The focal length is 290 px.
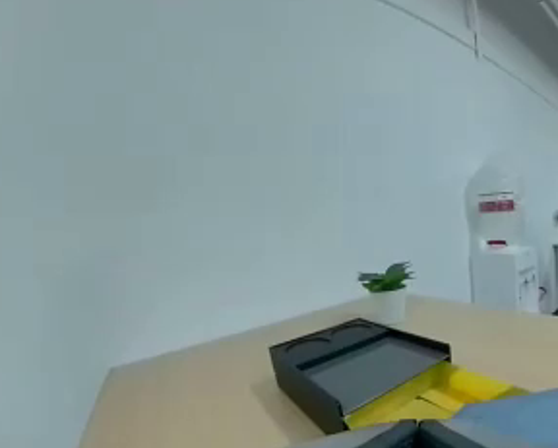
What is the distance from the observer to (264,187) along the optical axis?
98.9 cm

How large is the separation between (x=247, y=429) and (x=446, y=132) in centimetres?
148.8

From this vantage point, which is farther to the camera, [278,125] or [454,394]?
[278,125]

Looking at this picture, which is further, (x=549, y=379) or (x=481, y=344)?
(x=481, y=344)

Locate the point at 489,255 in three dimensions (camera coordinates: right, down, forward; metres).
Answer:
(1.016, 0.126, 1.190)

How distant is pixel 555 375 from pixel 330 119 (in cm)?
105.2

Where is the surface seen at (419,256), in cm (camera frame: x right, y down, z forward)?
(60.4, 13.5, 118.7)

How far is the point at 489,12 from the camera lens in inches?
62.93

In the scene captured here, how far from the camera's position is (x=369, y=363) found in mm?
391

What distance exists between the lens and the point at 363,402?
0.962ft

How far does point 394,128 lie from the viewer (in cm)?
119.3

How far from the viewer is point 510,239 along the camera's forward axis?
114.3cm

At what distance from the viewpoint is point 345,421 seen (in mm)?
277

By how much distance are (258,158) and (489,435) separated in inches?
38.45

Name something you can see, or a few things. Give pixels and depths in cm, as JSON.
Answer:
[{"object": "box", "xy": [361, 367], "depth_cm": 38.6}]

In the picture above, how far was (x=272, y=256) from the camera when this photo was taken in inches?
38.37

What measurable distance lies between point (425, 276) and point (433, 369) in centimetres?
95.3

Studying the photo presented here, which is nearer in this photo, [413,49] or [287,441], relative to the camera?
[287,441]
